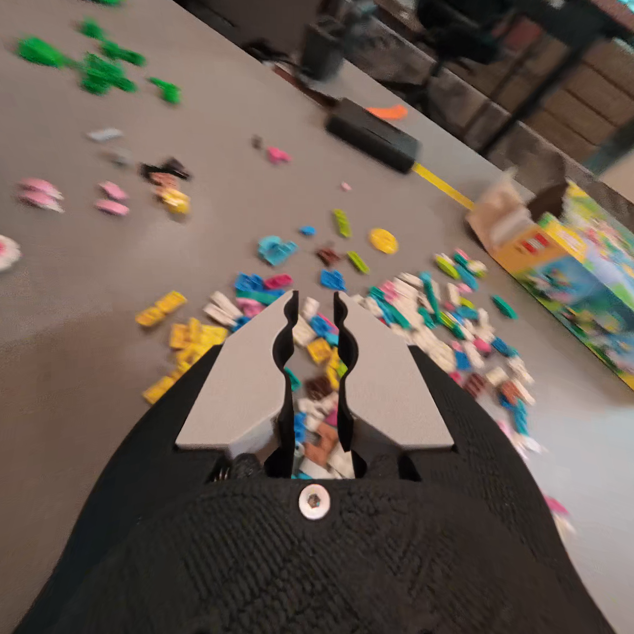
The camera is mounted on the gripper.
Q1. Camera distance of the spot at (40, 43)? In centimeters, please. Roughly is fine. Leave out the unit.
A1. 24

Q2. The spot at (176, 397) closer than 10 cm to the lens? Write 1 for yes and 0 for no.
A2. 1

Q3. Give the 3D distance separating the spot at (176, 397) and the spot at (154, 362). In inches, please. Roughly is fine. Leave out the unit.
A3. 5

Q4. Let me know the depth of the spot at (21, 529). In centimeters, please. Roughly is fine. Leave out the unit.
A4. 12

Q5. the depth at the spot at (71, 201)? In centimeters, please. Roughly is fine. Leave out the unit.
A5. 20

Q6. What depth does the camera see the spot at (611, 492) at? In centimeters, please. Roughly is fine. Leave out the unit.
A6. 24

